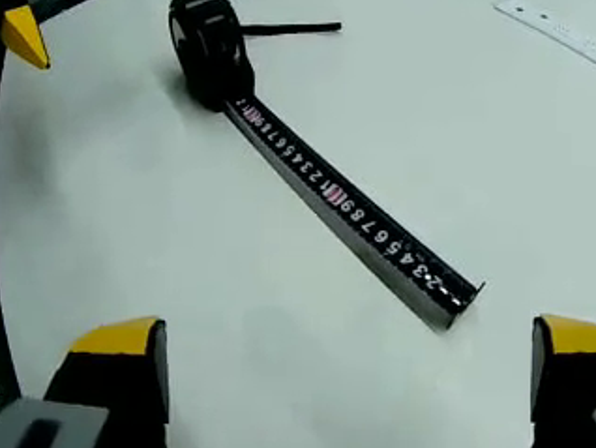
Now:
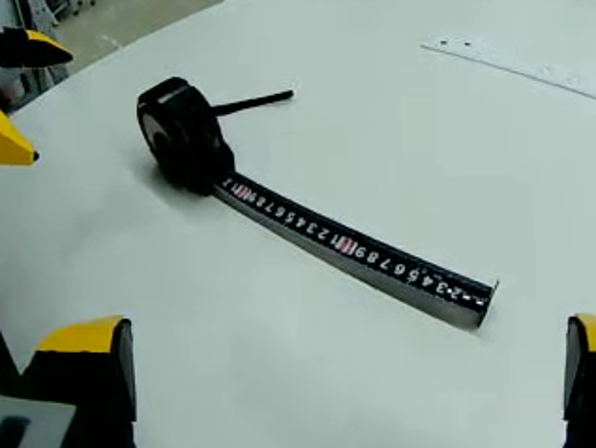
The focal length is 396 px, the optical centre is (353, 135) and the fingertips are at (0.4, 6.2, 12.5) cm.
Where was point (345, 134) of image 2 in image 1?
[381, 78]
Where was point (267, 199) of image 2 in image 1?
[272, 127]
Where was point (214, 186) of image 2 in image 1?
[226, 104]
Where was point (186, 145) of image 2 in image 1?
[205, 57]
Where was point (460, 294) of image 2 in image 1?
[438, 285]
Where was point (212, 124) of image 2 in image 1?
[235, 40]
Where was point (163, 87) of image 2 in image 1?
out of view
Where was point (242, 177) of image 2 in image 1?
[256, 100]
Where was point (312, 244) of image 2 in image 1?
[301, 184]
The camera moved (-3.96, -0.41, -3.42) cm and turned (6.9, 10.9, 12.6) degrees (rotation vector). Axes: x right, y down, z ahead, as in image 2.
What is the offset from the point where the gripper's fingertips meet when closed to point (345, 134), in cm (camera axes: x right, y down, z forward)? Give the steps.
In image 1: (381, 78)
Lens distortion: small
Corrected for the turn = (381, 78) rotated by (-6.9, -10.9, -12.6) degrees = (298, 129)
Shift in x = 298 - 345 = -47 px
Pixels from centre = 298 - 353 = -55 px
Depth = (focal length * move right - pixels from centre * move ahead) / shift = (396 * (-3.96) - (-55) * (-3.42)) / (-47) = (-1568.16 - 188.1) / (-47) = -1756.26 / (-47) = 37.4 cm
Right of the camera = (x - centre x) * depth / focal length = (345 - 353) * 37.4 / 396 = -0.8 cm
Down from the camera = (y - centre y) * depth / focal length = (134 - 135) * 37.4 / 396 = -0.1 cm
From the fingertips = (right, down, depth) - fingertips = (-0.8, -0.1, 37.4) - (0.4, 6.2, 12.5) = (-1.2, -6.3, 24.9) cm
Between the fingers? no
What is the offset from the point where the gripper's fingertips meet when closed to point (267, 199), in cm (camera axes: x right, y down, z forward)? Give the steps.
In image 1: (272, 127)
Lens distortion: small
Corrected for the turn = (272, 127) rotated by (-6.9, -10.9, -12.6) degrees = (195, 203)
Shift in x = 195 - 267 = -72 px
Pixels from centre = 195 - 353 = -158 px
Depth = (focal length * move right - pixels from centre * move ahead) / shift = (396 * (-3.96) - (-158) * (-3.42)) / (-72) = (-1568.16 - 540.36) / (-72) = -2108.52 / (-72) = 29.3 cm
Right of the camera ≈ -6.6 cm
Down from the camera ≈ 4.9 cm
From the fingertips = (right, down, depth) - fingertips = (-6.6, 4.9, 29.3) - (0.4, 6.2, 12.5) = (-7.0, -1.3, 16.8) cm
Between the fingers? no
